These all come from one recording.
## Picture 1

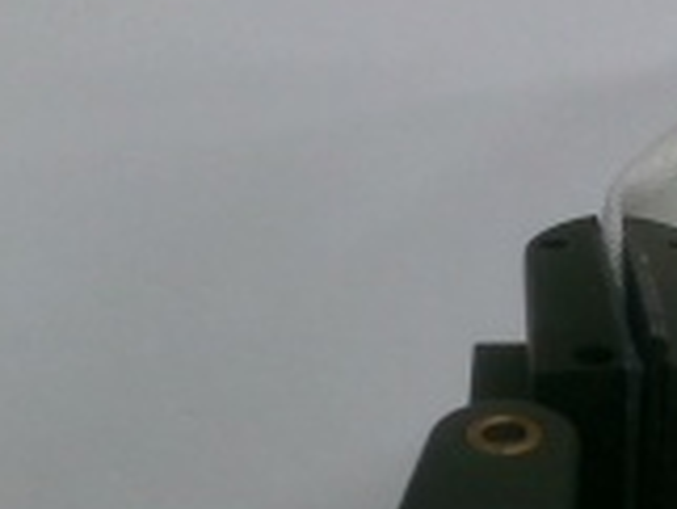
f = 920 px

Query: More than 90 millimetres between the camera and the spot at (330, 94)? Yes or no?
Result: yes
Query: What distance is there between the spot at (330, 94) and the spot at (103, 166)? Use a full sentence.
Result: Taking depth into account, the spot at (330, 94) and the spot at (103, 166) are 46 millimetres apart.
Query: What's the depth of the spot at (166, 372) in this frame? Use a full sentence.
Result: The photo places the spot at (166, 372) at a depth of 154 millimetres.
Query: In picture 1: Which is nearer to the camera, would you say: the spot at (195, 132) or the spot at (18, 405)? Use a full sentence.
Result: When the spot at (195, 132) and the spot at (18, 405) are compared by distance to the camera, the closer is the spot at (18, 405).
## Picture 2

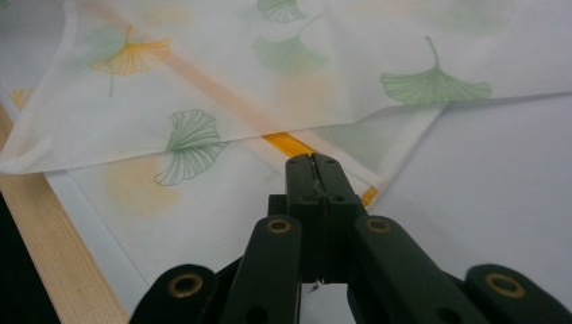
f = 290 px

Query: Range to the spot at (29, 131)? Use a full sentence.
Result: The distance between the camera and the spot at (29, 131) comes out to 186 millimetres.
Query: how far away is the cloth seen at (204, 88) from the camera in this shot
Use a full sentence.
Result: The distance between the lens and the cloth seen at (204, 88) is 187 millimetres.
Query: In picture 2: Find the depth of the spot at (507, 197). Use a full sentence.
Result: From where the picture was taken, the spot at (507, 197) is about 132 millimetres away.
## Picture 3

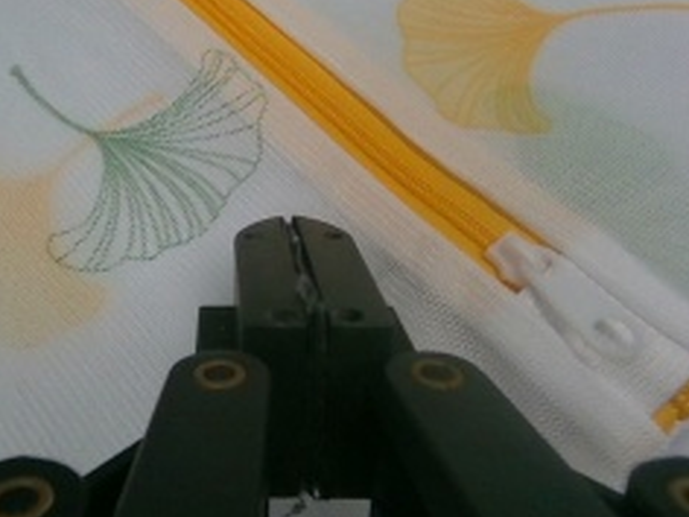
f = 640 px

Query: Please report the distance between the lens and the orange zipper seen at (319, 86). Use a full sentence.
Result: The camera sees the orange zipper seen at (319, 86) at a depth of 130 millimetres.
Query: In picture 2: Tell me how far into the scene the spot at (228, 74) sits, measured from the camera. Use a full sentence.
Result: The camera sees the spot at (228, 74) at a depth of 190 millimetres.
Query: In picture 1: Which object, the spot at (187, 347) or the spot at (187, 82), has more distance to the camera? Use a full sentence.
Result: Between the spot at (187, 347) and the spot at (187, 82), the more distant from the lens is the spot at (187, 82).
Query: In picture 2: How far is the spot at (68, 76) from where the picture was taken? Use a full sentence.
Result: The camera is separated from the spot at (68, 76) by 207 millimetres.
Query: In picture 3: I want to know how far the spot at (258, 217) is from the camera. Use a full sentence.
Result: The spot at (258, 217) has a depth from the camera of 118 millimetres.
